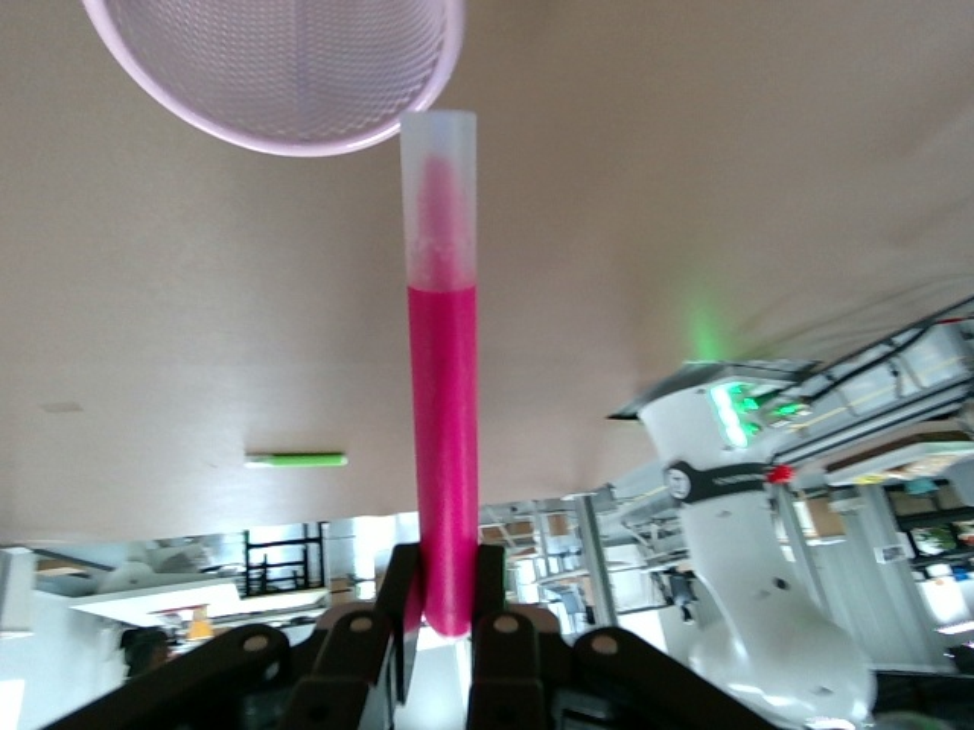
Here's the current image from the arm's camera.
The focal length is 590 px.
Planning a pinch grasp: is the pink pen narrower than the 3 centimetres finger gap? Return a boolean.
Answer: True
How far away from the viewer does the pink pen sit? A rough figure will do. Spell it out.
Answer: Eleven centimetres
